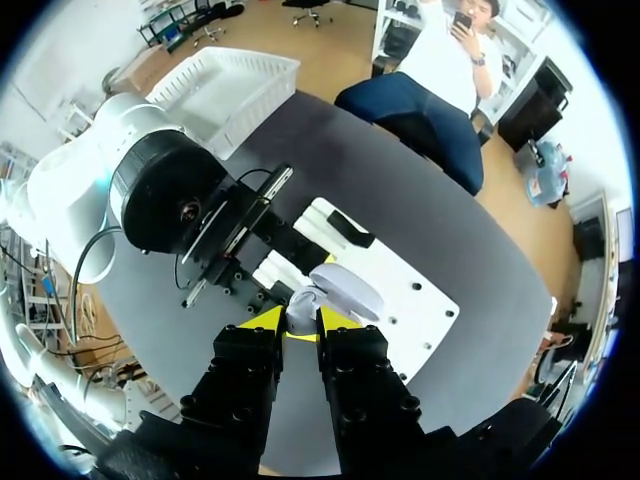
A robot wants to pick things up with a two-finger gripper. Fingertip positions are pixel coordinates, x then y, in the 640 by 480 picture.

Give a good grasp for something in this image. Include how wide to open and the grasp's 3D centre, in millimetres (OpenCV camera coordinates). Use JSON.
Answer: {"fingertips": [[339, 244], [357, 221]], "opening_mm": 43, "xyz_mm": [56, 0, 294]}

